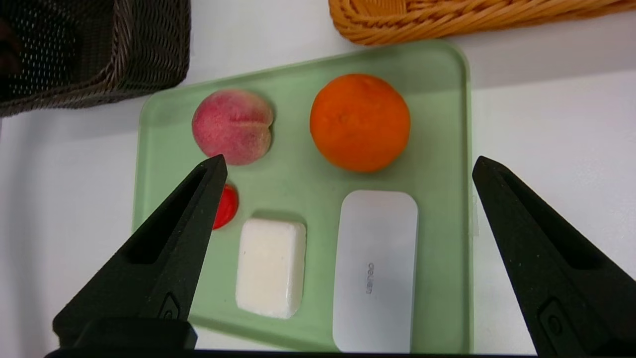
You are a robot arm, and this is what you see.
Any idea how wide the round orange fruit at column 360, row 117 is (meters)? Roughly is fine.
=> Approx. 0.07 meters
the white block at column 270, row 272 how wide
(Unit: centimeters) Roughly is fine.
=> Approx. 6 centimeters
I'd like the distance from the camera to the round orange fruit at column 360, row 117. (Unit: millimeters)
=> Approx. 215 millimeters
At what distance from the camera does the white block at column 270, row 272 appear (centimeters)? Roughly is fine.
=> Approx. 29 centimeters
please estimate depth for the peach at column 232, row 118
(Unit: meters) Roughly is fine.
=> Approx. 0.27 meters
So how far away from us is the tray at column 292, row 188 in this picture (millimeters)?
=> Approx. 319 millimeters
